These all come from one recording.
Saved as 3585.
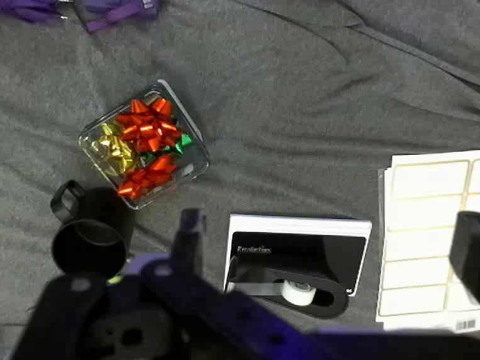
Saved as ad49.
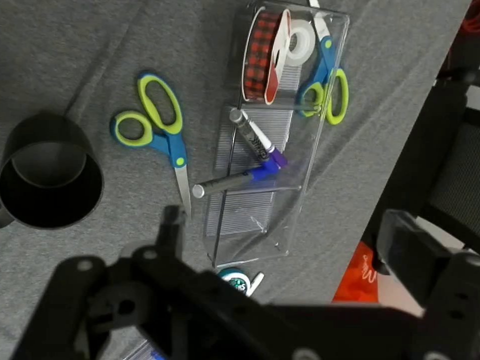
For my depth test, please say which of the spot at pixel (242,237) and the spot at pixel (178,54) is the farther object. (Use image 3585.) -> The spot at pixel (242,237)
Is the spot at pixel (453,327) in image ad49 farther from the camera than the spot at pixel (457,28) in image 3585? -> No
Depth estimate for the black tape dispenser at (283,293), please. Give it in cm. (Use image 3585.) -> Approximately 53.7 centimeters
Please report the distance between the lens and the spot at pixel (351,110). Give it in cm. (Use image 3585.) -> Approximately 55.5 centimeters
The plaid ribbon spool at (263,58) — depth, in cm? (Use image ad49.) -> Approximately 36.7 centimeters
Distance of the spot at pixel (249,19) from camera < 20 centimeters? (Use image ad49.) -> No
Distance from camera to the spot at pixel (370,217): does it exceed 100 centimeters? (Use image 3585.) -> No
